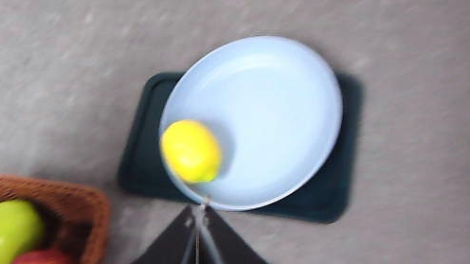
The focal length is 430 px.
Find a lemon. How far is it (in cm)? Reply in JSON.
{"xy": [191, 151], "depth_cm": 43.8}
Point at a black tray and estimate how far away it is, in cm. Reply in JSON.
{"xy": [321, 201], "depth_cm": 42.4}
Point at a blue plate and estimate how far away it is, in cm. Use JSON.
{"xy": [264, 93], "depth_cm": 48.6}
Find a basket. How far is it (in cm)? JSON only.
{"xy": [75, 210], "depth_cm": 49.4}
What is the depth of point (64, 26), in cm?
67.7
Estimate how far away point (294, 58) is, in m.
0.472
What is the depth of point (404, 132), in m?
0.428
